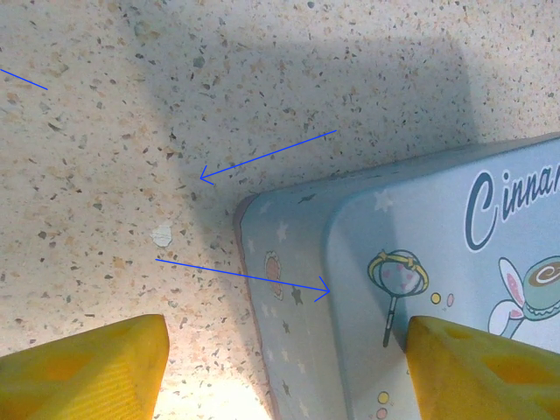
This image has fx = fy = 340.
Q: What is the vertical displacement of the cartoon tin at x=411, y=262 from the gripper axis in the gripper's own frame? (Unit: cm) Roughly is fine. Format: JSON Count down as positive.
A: {"down_cm": -2}
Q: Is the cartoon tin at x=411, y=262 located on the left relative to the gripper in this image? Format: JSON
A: {"result": false}
